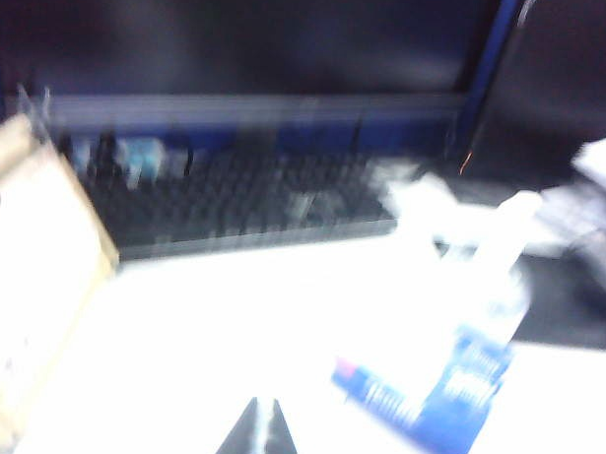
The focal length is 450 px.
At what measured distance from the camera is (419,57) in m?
0.584

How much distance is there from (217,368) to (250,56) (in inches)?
12.04

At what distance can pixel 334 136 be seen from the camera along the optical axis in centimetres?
72.7

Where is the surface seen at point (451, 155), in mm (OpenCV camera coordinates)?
(253, -123, 759)

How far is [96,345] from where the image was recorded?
37.0 centimetres

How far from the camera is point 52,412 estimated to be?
316 mm

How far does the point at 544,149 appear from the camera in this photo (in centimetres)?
68.1

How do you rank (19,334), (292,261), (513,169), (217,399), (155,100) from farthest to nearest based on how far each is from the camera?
(513,169) → (292,261) → (155,100) → (217,399) → (19,334)

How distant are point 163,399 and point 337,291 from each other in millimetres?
209

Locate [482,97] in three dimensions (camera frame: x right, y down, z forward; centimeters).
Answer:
(26.6, -19.2, 66.3)

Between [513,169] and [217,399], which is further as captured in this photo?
[513,169]

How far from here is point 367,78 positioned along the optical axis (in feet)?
1.828

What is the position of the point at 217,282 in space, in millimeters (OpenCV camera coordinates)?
(-88, 57, 461)

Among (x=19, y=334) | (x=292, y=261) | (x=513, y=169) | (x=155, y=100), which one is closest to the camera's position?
(x=19, y=334)

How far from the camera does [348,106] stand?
0.565 m

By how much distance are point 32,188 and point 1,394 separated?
0.462 feet

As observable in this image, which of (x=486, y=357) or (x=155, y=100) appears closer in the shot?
(x=486, y=357)

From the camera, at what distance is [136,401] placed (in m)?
0.335

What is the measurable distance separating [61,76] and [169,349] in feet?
0.807

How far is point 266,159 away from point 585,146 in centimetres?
49.3

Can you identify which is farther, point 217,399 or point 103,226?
point 103,226

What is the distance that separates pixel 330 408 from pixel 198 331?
0.439 feet

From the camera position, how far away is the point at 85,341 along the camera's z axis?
37.2 cm
